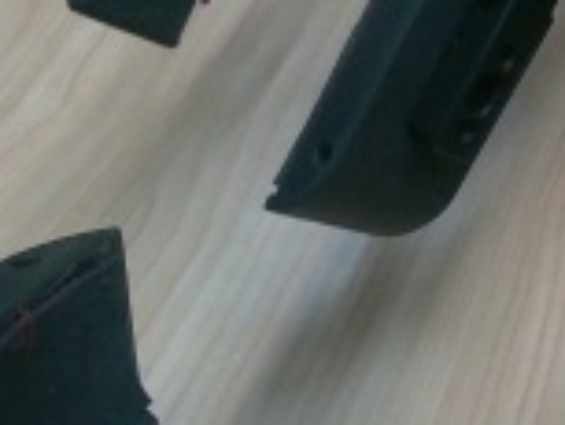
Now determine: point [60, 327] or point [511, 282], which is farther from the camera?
point [511, 282]
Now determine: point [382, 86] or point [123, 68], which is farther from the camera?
point [123, 68]
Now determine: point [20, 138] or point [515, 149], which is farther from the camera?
point [20, 138]
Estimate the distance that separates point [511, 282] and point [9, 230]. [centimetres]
about 14.4 centimeters
